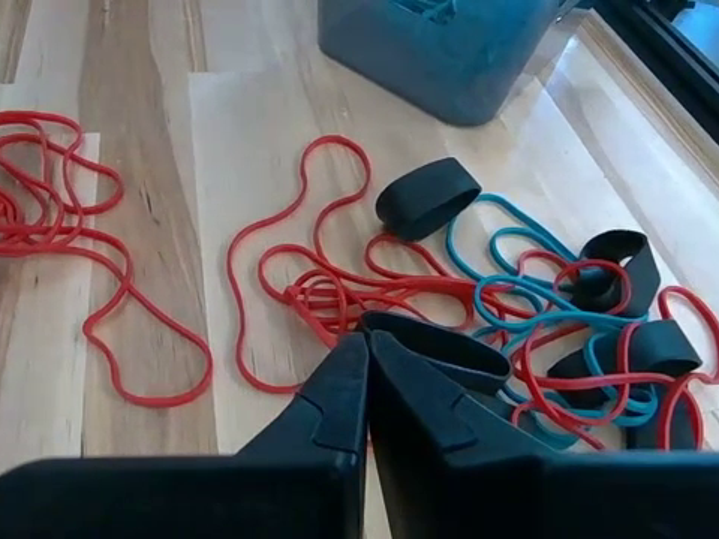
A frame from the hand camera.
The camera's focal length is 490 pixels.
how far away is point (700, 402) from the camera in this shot Somewhere near 8.2 inches.
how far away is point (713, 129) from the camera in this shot Somewhere near 12.7 inches.
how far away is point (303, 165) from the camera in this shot Somewhere near 9.5 inches.
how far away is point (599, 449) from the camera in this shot Somewhere near 7.2 inches.
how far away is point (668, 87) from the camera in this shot Somewhere near 13.6 inches.
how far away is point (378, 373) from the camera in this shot Somewhere near 3.4 inches.
